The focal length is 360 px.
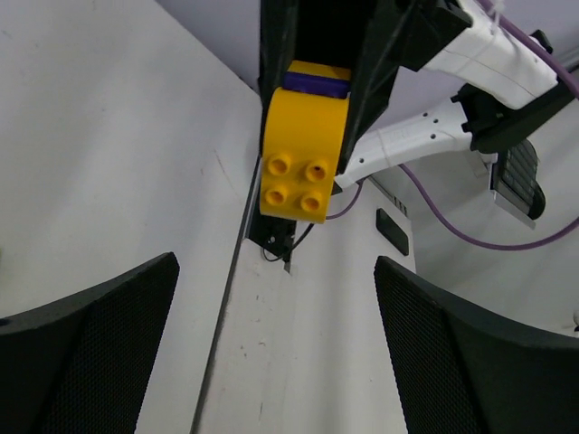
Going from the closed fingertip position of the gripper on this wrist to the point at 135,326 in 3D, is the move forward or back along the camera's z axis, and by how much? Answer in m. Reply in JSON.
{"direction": "back", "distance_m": 0.037}

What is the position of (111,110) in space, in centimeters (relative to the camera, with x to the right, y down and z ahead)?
(-23.5, -14.5, 46.8)

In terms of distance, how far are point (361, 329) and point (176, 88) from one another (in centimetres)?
56.2

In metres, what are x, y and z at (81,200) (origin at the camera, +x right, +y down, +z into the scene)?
(-0.233, -0.021, 0.397)

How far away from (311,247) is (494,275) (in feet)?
3.512

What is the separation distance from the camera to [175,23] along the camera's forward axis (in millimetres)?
630

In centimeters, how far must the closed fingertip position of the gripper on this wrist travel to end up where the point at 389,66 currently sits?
12.3

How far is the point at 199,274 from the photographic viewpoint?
477 millimetres

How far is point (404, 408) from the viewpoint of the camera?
11.1cm

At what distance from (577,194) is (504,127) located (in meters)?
0.853

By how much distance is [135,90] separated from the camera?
509 mm

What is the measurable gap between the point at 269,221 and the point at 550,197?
97.0 cm

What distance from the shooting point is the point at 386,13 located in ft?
0.509

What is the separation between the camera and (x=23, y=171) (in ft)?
1.196

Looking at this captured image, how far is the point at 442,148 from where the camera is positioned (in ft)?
1.588

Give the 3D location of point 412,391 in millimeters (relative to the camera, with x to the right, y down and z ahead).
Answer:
(37, 51, 103)

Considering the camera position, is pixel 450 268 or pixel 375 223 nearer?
pixel 375 223

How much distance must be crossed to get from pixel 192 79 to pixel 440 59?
42.6 centimetres

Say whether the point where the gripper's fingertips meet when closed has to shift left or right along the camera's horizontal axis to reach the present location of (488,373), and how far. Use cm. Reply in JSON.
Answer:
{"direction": "right", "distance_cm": 4.2}

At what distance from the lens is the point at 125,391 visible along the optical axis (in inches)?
4.17

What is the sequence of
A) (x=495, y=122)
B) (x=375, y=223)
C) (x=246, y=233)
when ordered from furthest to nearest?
(x=375, y=223), (x=246, y=233), (x=495, y=122)

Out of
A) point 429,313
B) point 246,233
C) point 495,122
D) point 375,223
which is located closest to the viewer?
point 429,313

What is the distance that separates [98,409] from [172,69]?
0.591 metres

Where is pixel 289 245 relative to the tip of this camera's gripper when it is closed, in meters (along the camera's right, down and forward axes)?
(0.007, 0.028, 0.464)

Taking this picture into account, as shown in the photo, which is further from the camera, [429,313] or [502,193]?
[502,193]

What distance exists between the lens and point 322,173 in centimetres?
14.7

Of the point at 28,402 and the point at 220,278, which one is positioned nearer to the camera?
the point at 28,402
